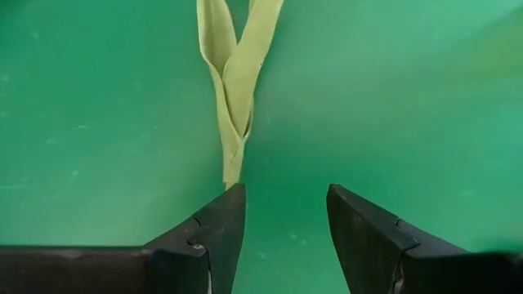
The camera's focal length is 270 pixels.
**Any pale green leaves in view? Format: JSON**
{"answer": true}

